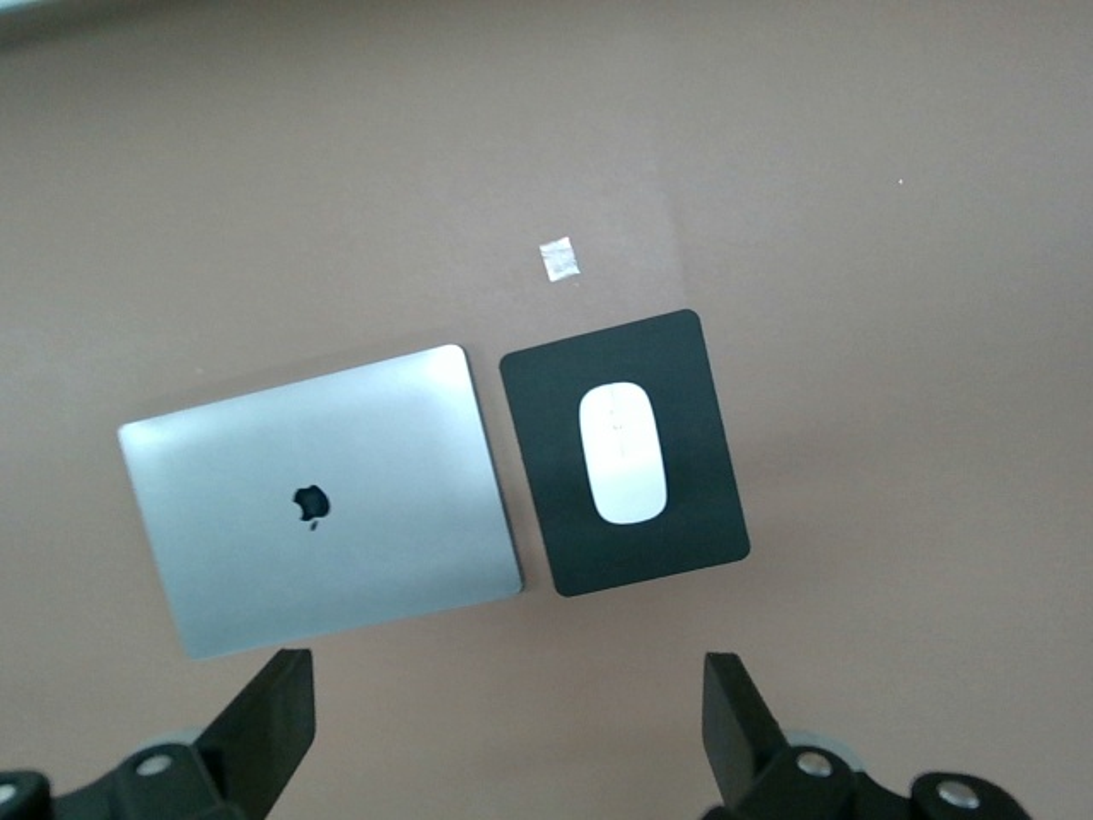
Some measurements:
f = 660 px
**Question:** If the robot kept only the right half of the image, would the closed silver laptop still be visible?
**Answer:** no

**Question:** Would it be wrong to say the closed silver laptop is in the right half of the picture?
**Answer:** yes

